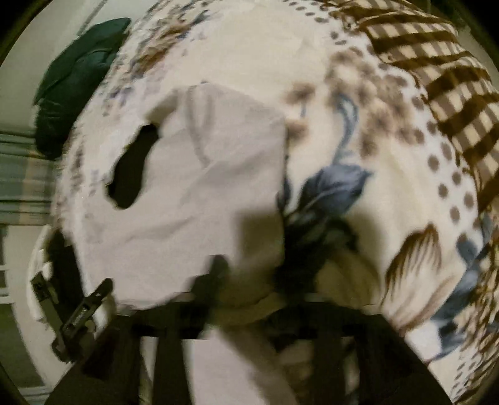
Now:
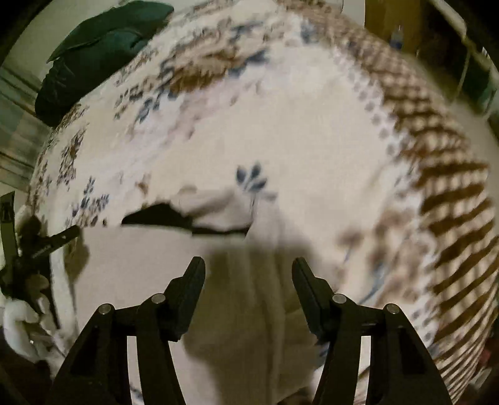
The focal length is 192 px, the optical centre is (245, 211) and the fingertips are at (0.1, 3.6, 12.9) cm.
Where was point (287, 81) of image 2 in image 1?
[223, 20]
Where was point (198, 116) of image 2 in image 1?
[160, 77]
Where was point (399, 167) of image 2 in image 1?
[331, 26]
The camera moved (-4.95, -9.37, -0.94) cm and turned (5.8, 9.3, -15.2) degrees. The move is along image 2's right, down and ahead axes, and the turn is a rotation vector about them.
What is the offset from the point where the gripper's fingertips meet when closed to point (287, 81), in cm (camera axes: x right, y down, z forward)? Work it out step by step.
Match in image 1: (223, 20)
Lens distortion: too large to triangulate
Estimated depth: about 21.5 cm
Right of the camera: about 5.8 cm
Down from the camera: about -17.9 cm
From the fingertips = (right, down, depth) - fingertips = (5.8, -17.9, 21.5) - (0.1, 3.6, 12.9) = (5.7, -21.5, 8.6) cm
Between the fingers? no
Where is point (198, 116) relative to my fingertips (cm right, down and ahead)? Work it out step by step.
Match in image 1: (160, 77)
Lens distortion: too large to triangulate
Estimated depth: about 24.4 cm
Right of the camera: about -6.8 cm
Down from the camera: about -13.5 cm
From the fingertips = (right, down, depth) - fingertips = (-6.8, -13.5, 24.4) - (0.1, 3.6, 12.9) = (-6.9, -17.1, 11.5) cm
Between the fingers? no
